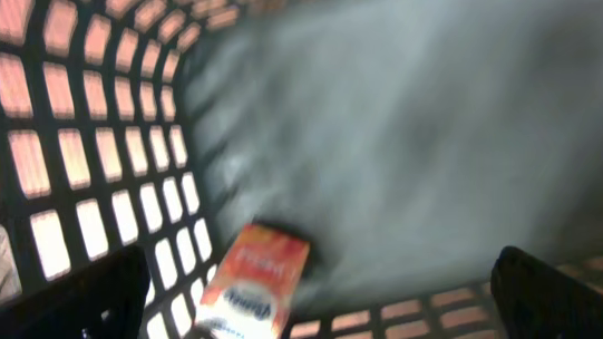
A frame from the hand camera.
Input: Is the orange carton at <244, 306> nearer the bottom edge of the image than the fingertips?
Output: Yes.
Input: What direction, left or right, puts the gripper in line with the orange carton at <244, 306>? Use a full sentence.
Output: To bring the tool in line with the orange carton at <244, 306>, nudge it left.
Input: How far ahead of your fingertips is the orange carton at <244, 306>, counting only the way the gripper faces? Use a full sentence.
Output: The forward offset of the orange carton at <244, 306> from the gripper's fingertips along the gripper's axis is 8.0 cm.
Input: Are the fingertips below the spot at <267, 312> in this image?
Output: No.
